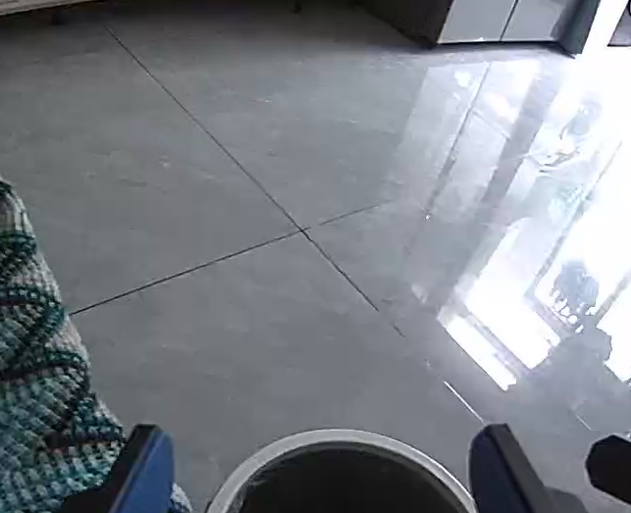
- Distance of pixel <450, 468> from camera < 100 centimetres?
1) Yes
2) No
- 1) Yes
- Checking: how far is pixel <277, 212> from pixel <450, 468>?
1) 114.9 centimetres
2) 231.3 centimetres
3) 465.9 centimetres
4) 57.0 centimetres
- 4) 57.0 centimetres
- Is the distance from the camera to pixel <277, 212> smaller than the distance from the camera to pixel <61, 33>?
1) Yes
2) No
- 1) Yes
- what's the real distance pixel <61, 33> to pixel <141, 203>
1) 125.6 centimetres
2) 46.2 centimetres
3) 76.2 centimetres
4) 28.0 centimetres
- 3) 76.2 centimetres
